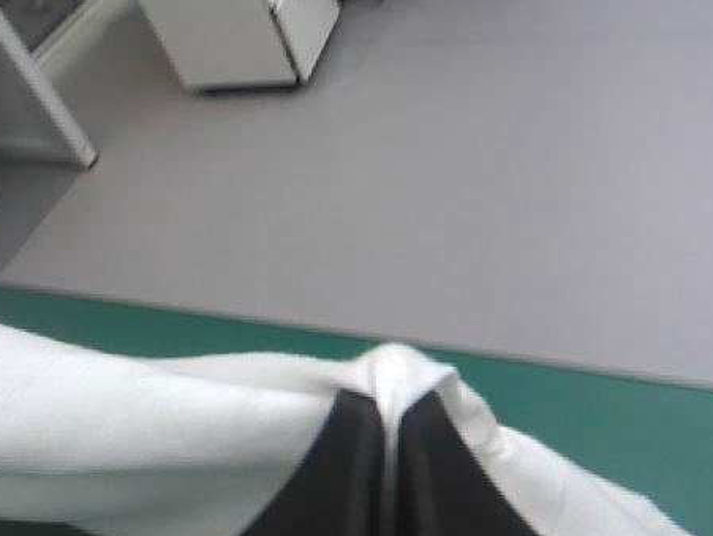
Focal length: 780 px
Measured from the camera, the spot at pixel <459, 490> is 8.9 centimetres away.
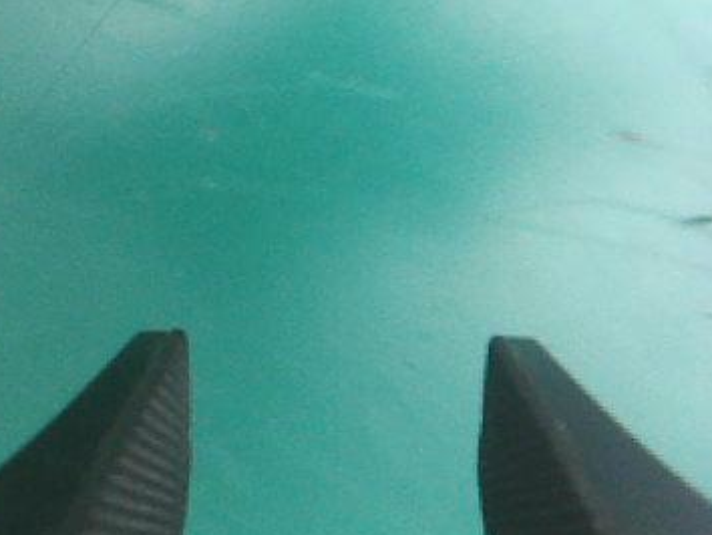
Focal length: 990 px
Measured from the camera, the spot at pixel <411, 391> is 18.0 centimetres away.
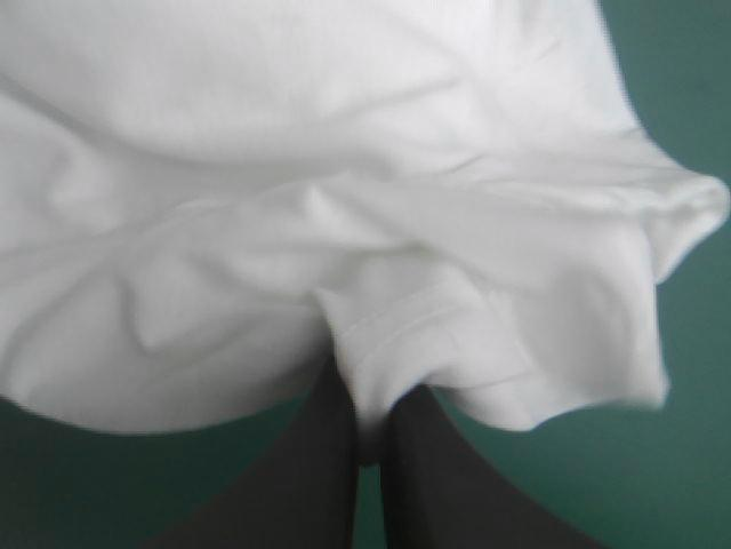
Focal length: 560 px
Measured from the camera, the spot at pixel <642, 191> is 19.3 centimetres away.
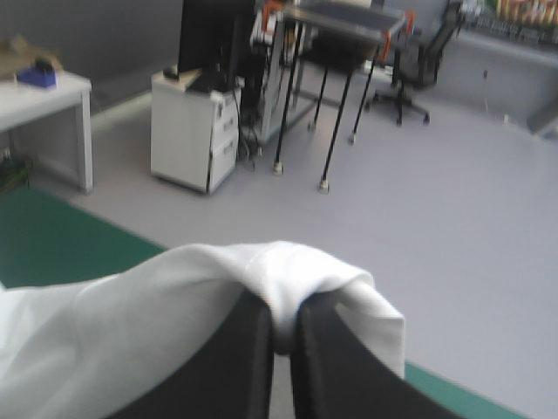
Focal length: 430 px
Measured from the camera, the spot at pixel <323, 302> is 10.0 centimetres away.
